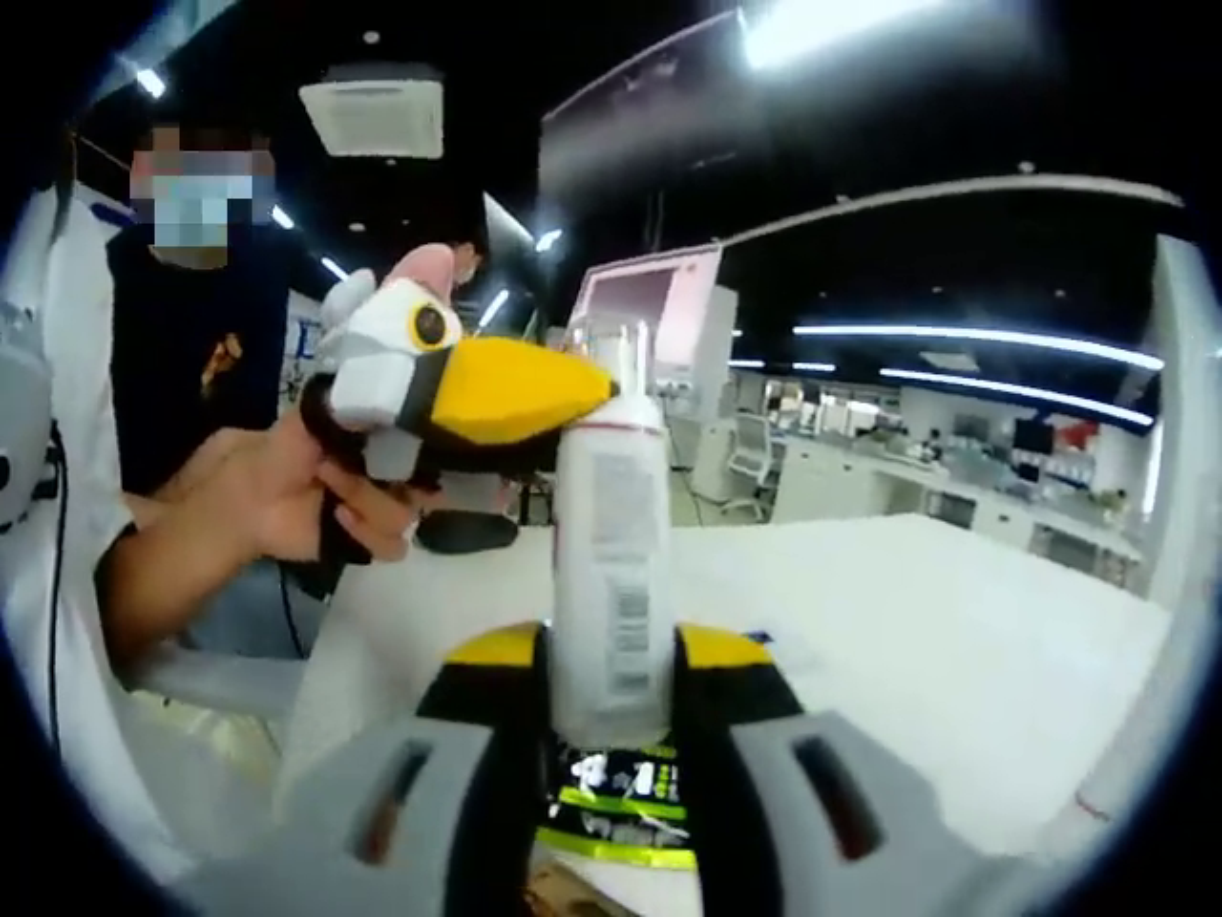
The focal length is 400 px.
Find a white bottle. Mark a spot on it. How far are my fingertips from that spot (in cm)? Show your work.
Where the fingertips would meet: pixel (643, 619), depth ≈ 12.8 cm
White bottle: pixel (613, 616), depth ≈ 9.1 cm
Ahead = object depth − fingertip depth = 9.1 − 12.8 = -3.7 cm
Right of the fingertips ≈ -1.0 cm
Down from the fingertips ≈ -1.7 cm
Straight-line distance = √(ahead² + right² + down²) = √((-3.7)² + (-1.0)² + (-1.7)²) = 4.2 cm
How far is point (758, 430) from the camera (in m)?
3.347
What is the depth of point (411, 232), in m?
3.816
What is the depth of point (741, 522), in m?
3.305
